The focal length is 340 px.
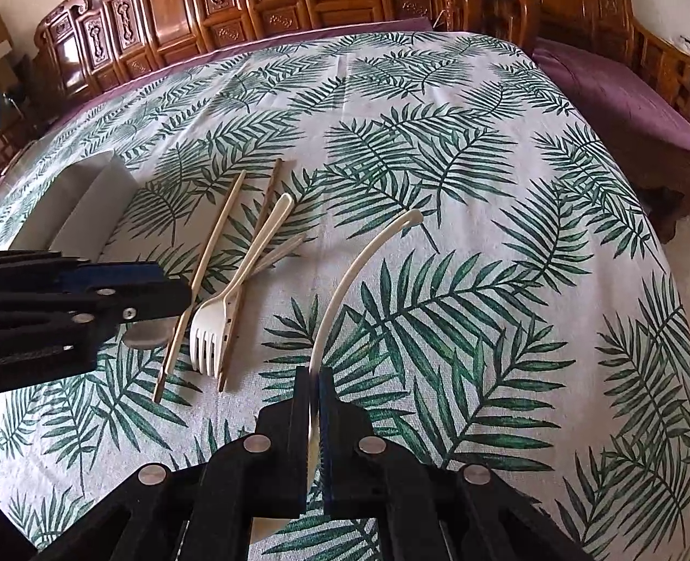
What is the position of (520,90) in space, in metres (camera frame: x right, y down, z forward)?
(0.232, -0.245, 0.340)

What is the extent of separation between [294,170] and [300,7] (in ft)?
3.598

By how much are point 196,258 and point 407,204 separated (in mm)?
163

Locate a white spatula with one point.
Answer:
[359,265]

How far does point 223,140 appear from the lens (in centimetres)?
33.3

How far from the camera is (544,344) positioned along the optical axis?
0.554ft

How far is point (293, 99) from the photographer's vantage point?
36.6 cm

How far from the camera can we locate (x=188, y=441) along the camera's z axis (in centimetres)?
16.0

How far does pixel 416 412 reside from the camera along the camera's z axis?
15.9 centimetres

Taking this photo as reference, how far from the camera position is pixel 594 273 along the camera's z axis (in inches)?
7.39

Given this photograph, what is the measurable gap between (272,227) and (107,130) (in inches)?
20.20

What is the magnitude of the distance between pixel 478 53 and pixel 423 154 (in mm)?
334

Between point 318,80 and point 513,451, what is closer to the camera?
point 513,451

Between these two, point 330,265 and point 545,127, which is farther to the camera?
point 545,127

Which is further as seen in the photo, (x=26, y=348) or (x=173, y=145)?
(x=173, y=145)

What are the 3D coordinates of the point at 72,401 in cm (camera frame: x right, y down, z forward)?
(-20.4, 9.0, 17.8)

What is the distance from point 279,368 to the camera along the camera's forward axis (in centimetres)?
18.2

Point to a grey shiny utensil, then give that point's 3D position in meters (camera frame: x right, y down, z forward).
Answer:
(146, 336), at (-0.132, 0.037, 0.194)

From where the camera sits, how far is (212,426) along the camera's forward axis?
0.165m
